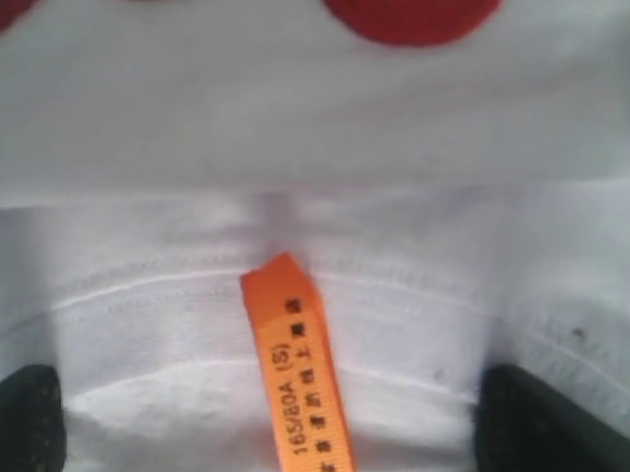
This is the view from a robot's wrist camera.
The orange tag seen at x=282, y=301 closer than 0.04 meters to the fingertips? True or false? true
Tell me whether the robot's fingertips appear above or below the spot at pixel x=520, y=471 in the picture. above
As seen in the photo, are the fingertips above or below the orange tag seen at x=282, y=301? below
